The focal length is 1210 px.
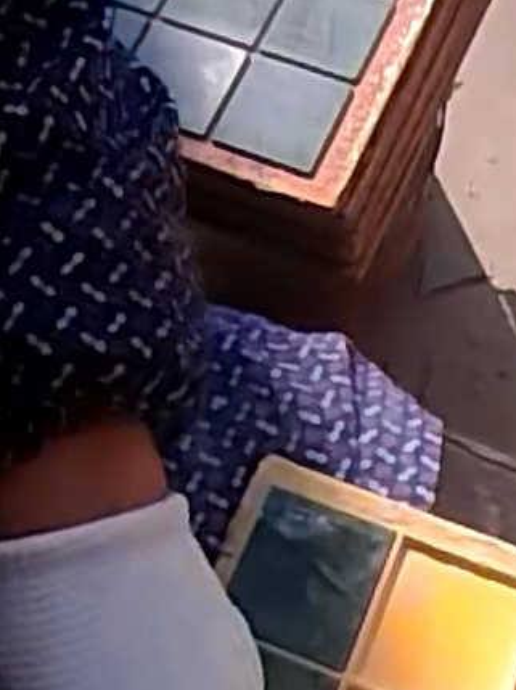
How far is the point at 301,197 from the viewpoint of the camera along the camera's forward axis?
0.535 meters

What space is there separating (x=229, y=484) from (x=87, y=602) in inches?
4.72

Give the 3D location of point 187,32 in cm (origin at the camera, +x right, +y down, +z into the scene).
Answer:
(-3.4, -14.5, 56.0)

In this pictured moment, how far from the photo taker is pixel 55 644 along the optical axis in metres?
0.354

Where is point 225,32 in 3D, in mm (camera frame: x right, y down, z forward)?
(-16, -146, 560)

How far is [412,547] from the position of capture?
44.4cm

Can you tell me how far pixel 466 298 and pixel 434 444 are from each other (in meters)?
0.514

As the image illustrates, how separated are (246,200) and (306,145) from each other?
0.044m

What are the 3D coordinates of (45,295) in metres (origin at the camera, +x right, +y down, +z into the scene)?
(-0.059, -0.015, 0.351)

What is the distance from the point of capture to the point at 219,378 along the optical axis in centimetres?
48.5

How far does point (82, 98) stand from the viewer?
15.01 inches

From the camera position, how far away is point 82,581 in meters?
0.354

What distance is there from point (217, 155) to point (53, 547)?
9.37 inches

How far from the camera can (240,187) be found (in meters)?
0.553

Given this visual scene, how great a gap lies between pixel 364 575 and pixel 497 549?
0.048 meters

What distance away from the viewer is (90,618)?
355 millimetres

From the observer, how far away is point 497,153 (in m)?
1.003
